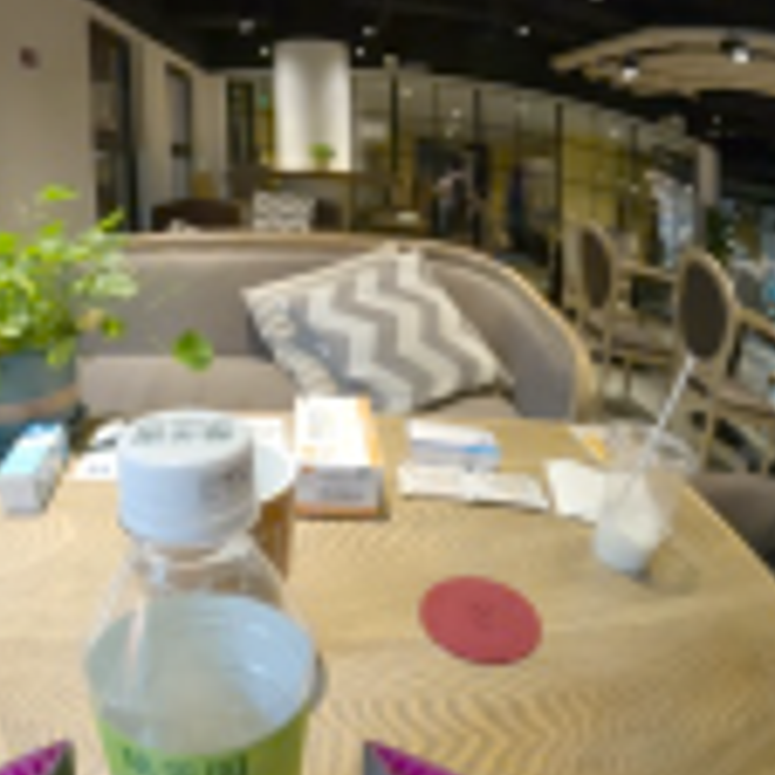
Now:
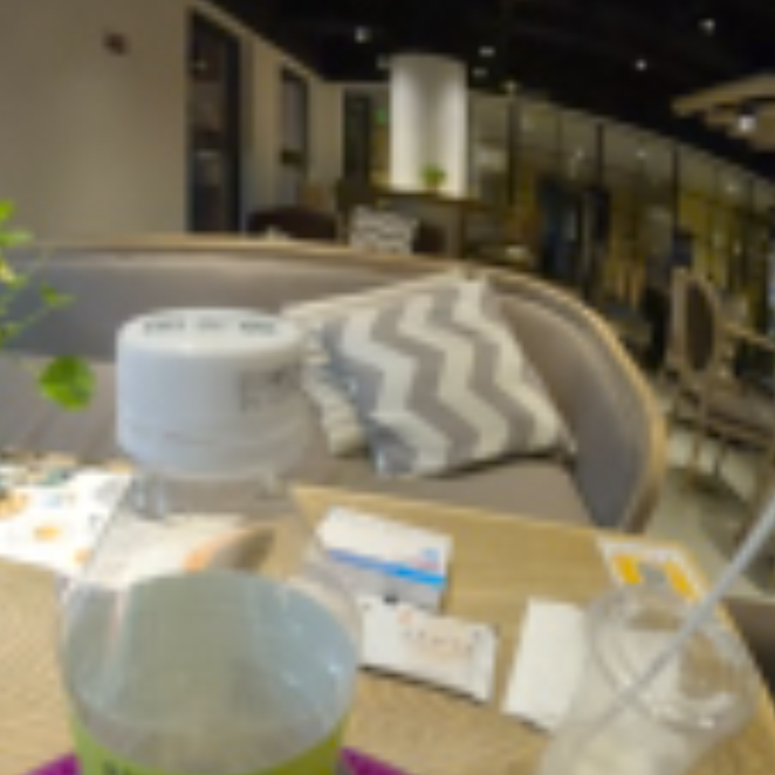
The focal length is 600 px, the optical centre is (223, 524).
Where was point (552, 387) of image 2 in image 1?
[485, 335]
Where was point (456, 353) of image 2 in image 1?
[406, 314]
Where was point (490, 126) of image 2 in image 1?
[371, 100]
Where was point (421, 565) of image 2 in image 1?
[483, 445]
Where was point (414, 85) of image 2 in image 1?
[299, 70]
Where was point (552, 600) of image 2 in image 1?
[562, 460]
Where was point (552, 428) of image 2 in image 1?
[491, 368]
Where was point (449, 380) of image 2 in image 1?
[404, 337]
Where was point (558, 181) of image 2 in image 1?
[437, 143]
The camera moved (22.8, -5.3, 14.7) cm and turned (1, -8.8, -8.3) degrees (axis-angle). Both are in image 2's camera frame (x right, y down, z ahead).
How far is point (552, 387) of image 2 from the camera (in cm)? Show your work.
In image 1: (485, 335)
Lens distortion: too large to triangulate
Depth ≈ 107.6 cm
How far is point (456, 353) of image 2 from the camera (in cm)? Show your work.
In image 1: (406, 314)
Lens distortion: too large to triangulate
Depth ≈ 103.7 cm
